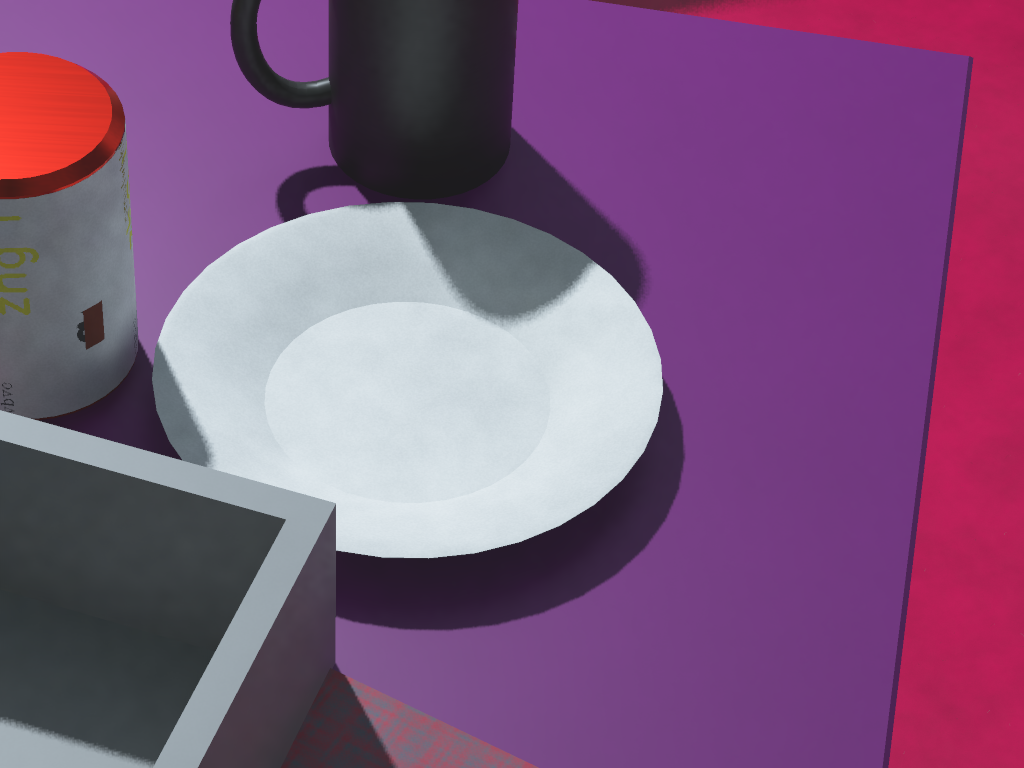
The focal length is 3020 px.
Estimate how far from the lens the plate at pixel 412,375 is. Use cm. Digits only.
106.7

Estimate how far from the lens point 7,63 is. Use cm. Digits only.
101.3

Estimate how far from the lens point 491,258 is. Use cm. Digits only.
109.9

